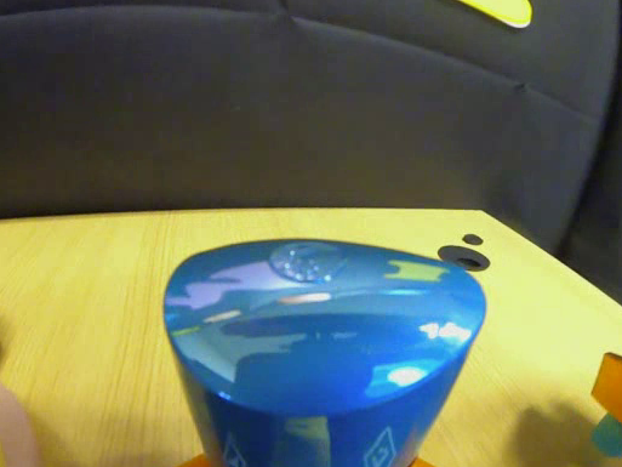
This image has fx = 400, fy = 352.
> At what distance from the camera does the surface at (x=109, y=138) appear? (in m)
Roughly 0.315 meters from the viewpoint.
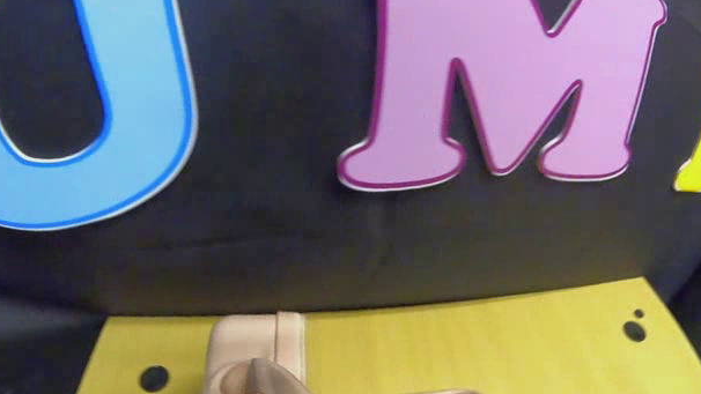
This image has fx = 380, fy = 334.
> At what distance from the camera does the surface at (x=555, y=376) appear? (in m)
Roughly 0.460 meters from the viewpoint.
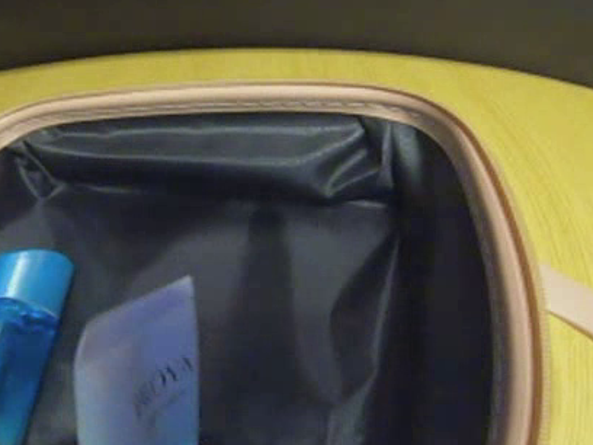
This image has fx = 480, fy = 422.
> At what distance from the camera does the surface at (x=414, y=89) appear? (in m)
Roughly 0.312 meters from the viewpoint.
